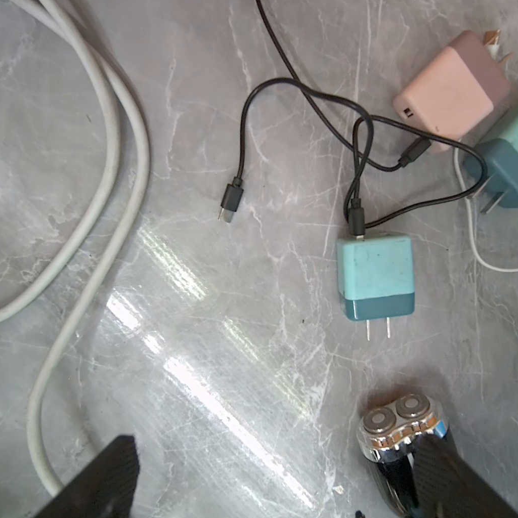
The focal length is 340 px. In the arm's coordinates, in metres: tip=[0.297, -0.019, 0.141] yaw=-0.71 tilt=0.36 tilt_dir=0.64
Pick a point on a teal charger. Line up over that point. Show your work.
Teal charger: at (376, 262)
Spot straight below the gripper: (263, 318)
Error right in the image: about 0.064 m
Error up in the image: about 0.038 m
Image right, in the arm's axes = (cos(yaw), sin(yaw)) = (cos(-0.71), sin(-0.71)) = (0.758, -0.652)
Image up, in the arm's axes = (-sin(yaw), cos(yaw)) = (0.652, 0.758)
Move = error right * image right + error up * image up = 0.064 * (0.758, -0.652) + 0.038 * (0.652, 0.758) = (0.073, -0.013) m
Goal = tip + move = (0.297, -0.019) + (0.073, -0.013) = (0.370, -0.032) m
Distance to move = sqrt(0.073^2 + (-0.013)^2) = 0.074 m
Already lined up (within 0.02 m)? 0.074 >= 0.02, so no
